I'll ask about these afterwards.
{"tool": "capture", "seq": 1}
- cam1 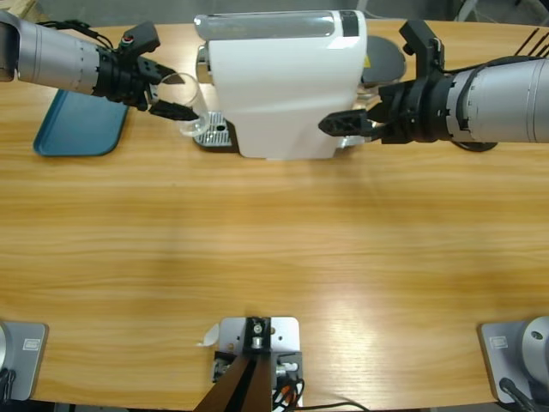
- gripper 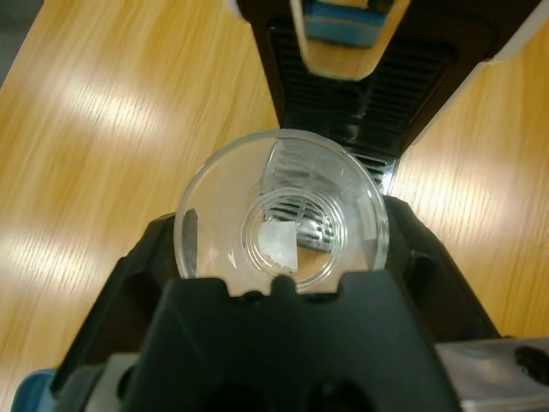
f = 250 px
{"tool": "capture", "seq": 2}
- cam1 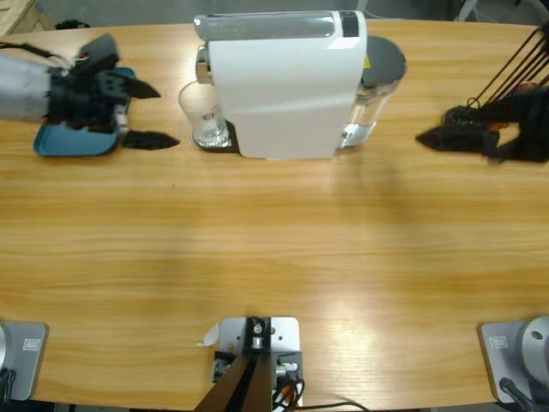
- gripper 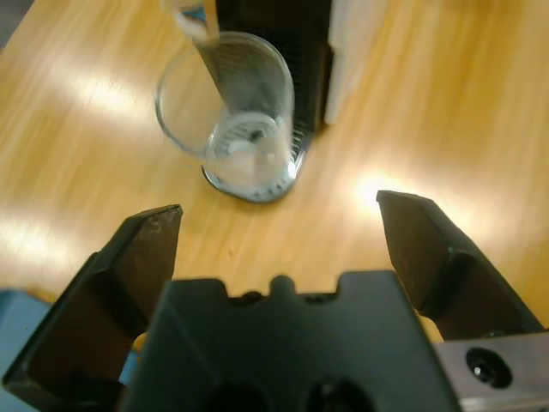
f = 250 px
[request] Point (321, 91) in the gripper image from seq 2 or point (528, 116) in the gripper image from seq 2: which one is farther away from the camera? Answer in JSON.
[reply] {"answer": "point (528, 116) in the gripper image from seq 2"}
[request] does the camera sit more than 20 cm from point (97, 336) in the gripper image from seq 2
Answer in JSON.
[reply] {"answer": false}
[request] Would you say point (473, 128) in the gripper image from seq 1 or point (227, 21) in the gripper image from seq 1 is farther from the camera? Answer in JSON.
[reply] {"answer": "point (227, 21) in the gripper image from seq 1"}
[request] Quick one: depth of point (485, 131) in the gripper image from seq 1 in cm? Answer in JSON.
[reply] {"answer_cm": 18.8}
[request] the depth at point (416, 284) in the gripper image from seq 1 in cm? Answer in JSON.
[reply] {"answer_cm": 8.3}
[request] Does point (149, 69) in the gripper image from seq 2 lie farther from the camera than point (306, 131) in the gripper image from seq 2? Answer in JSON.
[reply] {"answer": true}
